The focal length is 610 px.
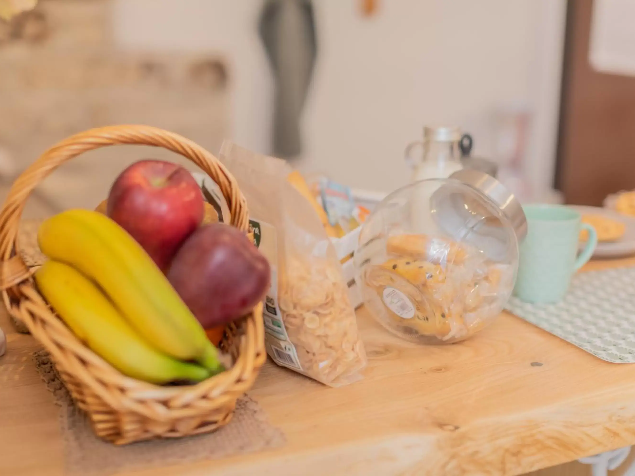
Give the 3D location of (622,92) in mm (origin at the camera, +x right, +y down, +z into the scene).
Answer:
(975, -463, 1961)

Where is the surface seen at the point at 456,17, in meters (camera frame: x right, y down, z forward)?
(0.40, -0.64, 1.76)

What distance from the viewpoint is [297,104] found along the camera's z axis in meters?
1.59

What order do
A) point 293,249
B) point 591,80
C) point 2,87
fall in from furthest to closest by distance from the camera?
point 591,80
point 2,87
point 293,249

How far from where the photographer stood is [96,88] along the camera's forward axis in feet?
4.82

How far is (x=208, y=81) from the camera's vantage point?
155cm

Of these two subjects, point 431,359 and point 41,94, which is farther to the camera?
point 41,94

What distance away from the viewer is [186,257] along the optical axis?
1.69 feet

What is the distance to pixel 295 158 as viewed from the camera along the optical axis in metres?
1.63

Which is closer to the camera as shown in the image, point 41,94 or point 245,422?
point 245,422

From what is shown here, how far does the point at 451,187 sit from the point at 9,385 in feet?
1.71

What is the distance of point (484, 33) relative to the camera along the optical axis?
1.82 metres

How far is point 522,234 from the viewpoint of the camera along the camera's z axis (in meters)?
0.78

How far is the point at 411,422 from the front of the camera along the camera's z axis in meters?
0.55

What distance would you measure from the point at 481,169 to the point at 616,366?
0.40 m

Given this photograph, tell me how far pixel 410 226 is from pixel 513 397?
8.7 inches

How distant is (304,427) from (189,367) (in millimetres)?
119

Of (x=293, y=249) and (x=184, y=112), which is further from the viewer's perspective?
(x=184, y=112)

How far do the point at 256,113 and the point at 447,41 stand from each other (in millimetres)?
614

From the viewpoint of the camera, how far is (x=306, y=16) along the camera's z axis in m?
1.55

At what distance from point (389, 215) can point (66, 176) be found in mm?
1029

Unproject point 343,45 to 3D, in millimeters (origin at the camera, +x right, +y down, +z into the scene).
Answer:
(71, -515, 1634)

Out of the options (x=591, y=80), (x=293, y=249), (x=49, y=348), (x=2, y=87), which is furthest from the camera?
(x=591, y=80)
